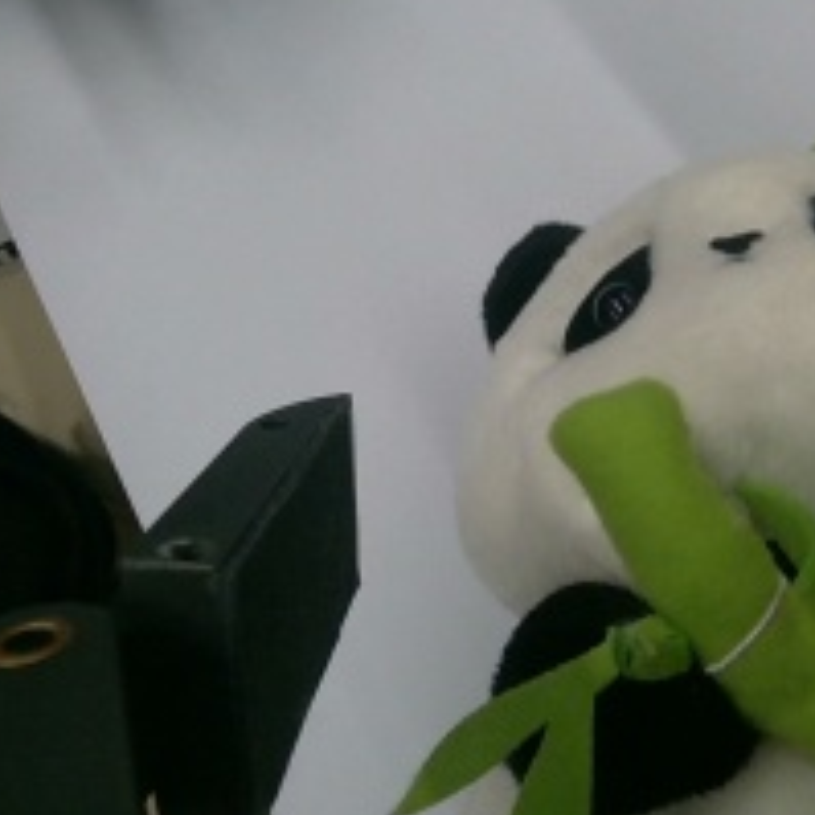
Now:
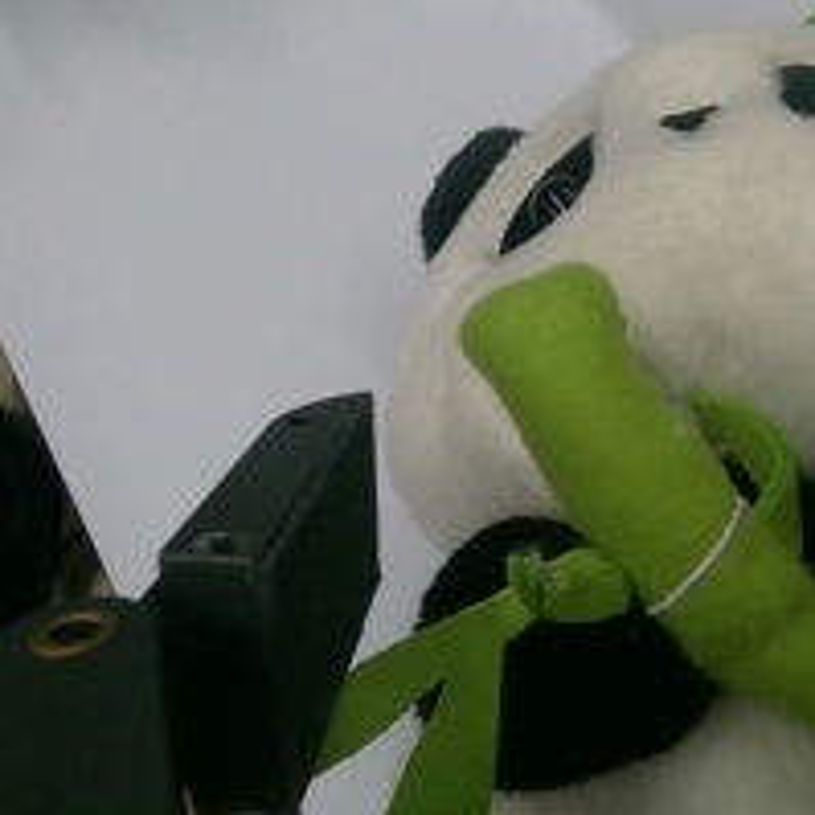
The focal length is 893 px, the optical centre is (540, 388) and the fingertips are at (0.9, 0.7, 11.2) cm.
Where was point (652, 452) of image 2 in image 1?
[712, 539]
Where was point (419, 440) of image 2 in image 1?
[494, 511]
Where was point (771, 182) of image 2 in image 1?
[808, 307]
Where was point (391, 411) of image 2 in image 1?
[464, 482]
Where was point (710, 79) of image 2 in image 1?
[753, 208]
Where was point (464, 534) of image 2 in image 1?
[535, 596]
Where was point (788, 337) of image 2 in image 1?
out of view
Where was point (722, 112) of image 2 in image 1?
[765, 240]
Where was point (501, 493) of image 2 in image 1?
[567, 560]
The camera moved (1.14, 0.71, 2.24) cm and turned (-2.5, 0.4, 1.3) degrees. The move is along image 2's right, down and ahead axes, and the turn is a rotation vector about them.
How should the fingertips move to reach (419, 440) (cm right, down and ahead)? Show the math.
In image 1: (494, 511)
Lens distortion: small
Without the rotation = (494, 511) rotated by (2.5, -0.4, -1.3) degrees = (490, 473)
Shift in x = 490 - 419 = 71 px
Pixels from centre = 490 - 540 = -50 px
Depth = (focal length * move right - pixels from centre * move ahead) / shift = (893 * 1.14 - (-50) * 2.24) / 71 = (1018.02 - (-112)) / 71 = 1130.02 / 71 = 15.9 cm
Right of the camera = (x - centre x) * depth / focal length = (419 - 540) * 15.9 / 893 = -2.2 cm
Down from the camera = (y - centre y) * depth / focal length = (440 - 388) * 15.9 / 893 = 0.9 cm
From the fingertips = (right, down, depth) - fingertips = (-2.2, 0.9, 15.9) - (0.9, 0.7, 11.2) = (-3.1, 0.2, 4.7) cm
If I closed now, would that point be between the fingertips? no
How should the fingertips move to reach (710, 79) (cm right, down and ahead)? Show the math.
In image 1: (753, 208)
Lens distortion: small
Without the rotation = (753, 208) rotated by (2.5, -0.4, -1.3) degrees = (744, 163)
Shift in y = 163 - 79 = 84 px
Pixels from centre = 163 - 388 = -225 px
Depth = (focal length * move down - pixels from centre * move ahead) / shift = (893 * 0.71 - (-225) * 2.24) / 84 = (634.03 - (-504)) / 84 = 1138.03 / 84 = 13.5 cm
Right of the camera = (x - centre x) * depth / focal length = (710 - 540) * 13.5 / 893 = 2.6 cm
Down from the camera = (y - centre y) * depth / focal length = (79 - 388) * 13.5 / 893 = -4.7 cm
From the fingertips = (right, down, depth) - fingertips = (2.6, -4.7, 13.5) - (0.9, 0.7, 11.2) = (1.7, -5.4, 2.3) cm
If I closed now, would that point be between the fingertips? no
